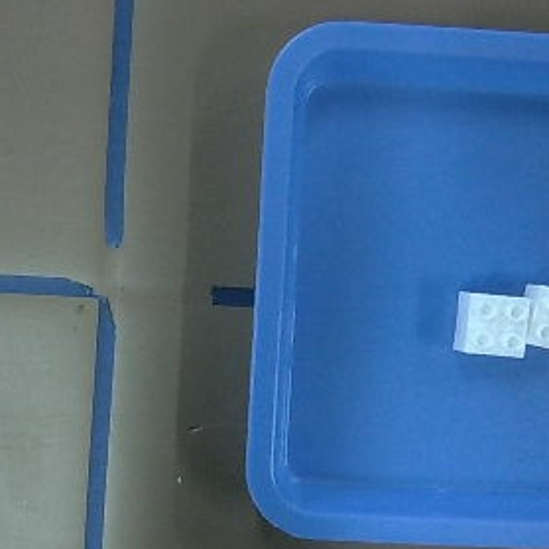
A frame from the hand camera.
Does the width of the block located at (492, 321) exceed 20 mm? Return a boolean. true
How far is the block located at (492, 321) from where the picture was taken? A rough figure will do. approximately 19 in
